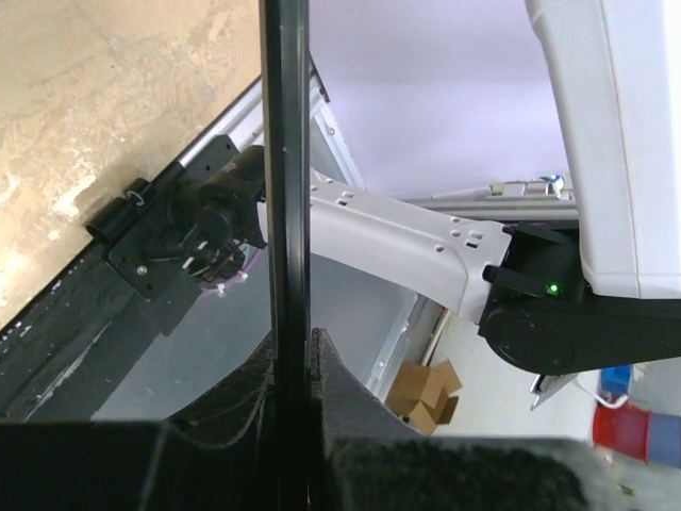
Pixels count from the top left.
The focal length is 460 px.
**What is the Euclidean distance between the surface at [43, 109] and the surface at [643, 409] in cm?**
289.6 centimeters

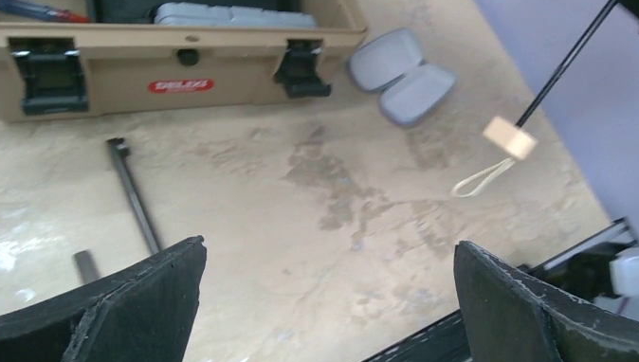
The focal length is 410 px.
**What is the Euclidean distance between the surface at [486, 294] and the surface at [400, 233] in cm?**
51.2 centimeters

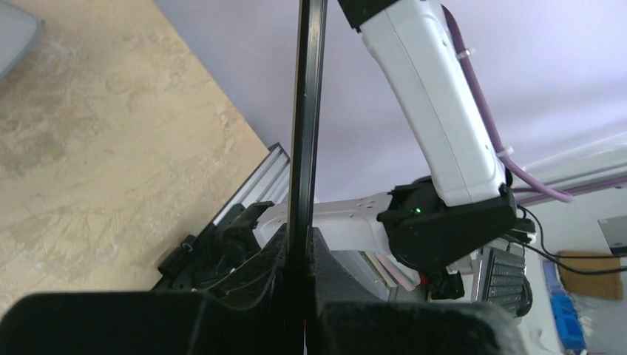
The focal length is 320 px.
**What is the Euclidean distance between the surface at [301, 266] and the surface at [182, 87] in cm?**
60.7 centimeters

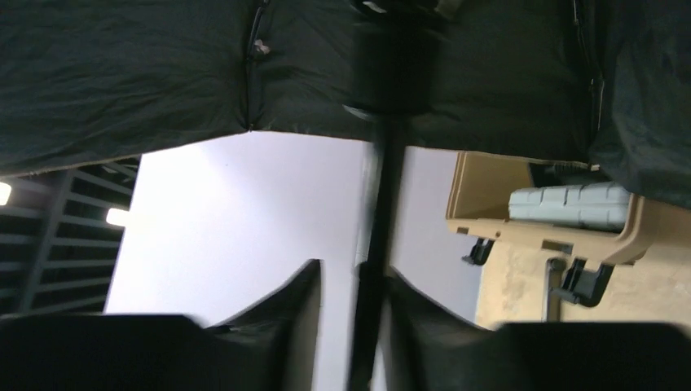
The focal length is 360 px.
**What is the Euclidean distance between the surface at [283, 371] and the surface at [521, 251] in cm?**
77.1 centimeters

